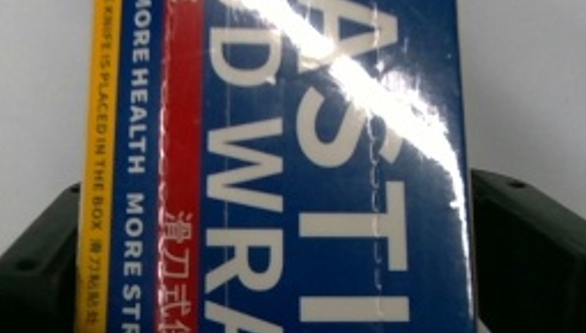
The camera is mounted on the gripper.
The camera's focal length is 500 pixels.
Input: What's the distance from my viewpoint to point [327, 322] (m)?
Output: About 0.063 metres
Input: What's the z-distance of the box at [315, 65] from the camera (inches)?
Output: About 2.6 inches
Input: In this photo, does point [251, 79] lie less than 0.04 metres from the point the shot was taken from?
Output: No
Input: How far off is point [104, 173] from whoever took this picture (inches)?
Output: About 2.4 inches
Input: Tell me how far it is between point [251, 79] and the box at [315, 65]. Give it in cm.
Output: About 0.9 centimetres
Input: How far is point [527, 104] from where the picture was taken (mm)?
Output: About 131 millimetres
